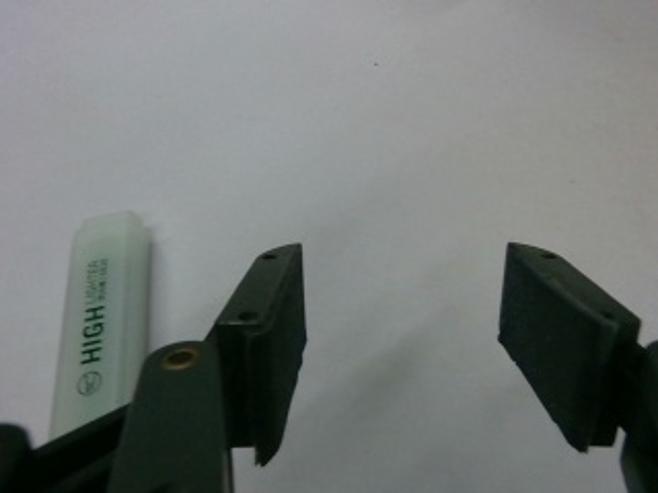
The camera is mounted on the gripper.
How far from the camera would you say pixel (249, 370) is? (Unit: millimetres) Pixel (249, 370) sits about 71mm away.
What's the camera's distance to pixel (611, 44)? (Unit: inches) I'd estimate 8.4in.
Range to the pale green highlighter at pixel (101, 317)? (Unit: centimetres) Somewhere near 15.7cm.
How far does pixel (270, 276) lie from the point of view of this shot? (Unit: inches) It's about 3.4in away.
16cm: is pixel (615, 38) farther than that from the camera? Yep
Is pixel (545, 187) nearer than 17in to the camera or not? Yep
